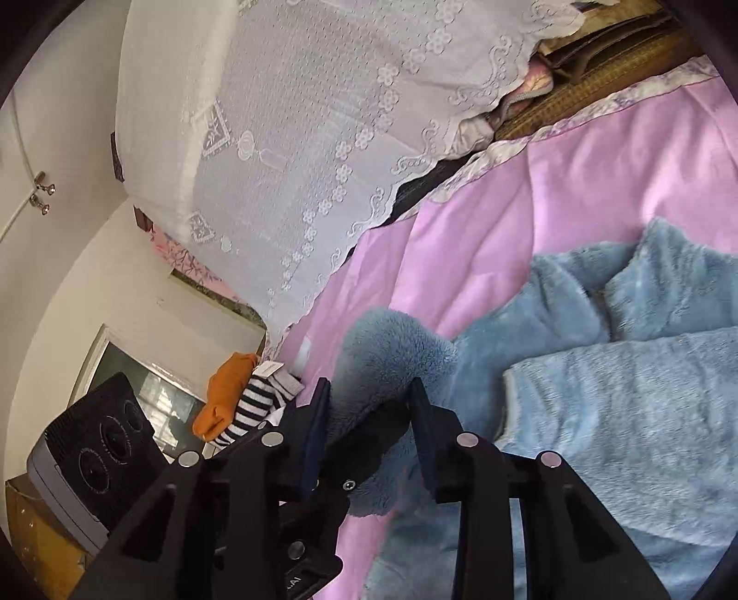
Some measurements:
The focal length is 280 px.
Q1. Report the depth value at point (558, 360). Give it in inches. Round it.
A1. 7 inches

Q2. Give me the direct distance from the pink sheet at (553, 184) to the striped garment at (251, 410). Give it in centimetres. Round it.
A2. 63 centimetres

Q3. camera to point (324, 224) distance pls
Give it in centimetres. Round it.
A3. 75 centimetres

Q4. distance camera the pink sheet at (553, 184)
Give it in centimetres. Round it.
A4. 25 centimetres

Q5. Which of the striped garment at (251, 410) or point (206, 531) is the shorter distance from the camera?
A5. point (206, 531)

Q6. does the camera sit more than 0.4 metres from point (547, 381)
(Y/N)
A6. N

